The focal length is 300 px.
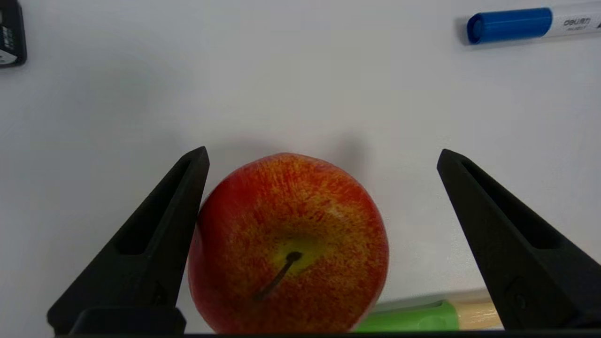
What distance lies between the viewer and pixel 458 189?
0.107 m

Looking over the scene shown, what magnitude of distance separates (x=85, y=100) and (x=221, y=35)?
0.280 feet

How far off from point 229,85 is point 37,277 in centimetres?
14.9

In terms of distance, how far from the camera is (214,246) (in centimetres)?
10.0

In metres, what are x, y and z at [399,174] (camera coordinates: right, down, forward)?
(0.054, 0.001, 0.174)

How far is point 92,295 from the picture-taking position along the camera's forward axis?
6.2 centimetres

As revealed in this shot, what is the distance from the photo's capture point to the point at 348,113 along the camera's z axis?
0.574 ft

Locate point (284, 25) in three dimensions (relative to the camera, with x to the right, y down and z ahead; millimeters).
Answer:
(-12, -86, 176)

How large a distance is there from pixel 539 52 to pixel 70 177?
0.928 ft

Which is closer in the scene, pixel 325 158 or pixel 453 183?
pixel 453 183

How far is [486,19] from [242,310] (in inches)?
7.35

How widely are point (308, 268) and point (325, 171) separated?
0.110ft

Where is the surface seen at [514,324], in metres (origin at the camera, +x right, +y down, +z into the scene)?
(0.055, 0.039, 0.078)

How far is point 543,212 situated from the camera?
0.176 metres

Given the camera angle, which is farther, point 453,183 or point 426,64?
point 426,64

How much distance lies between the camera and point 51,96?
170 millimetres

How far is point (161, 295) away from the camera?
7.5cm

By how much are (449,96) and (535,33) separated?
5.6 centimetres

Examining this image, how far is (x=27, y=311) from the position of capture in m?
0.163

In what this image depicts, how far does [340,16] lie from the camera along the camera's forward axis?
0.583 ft
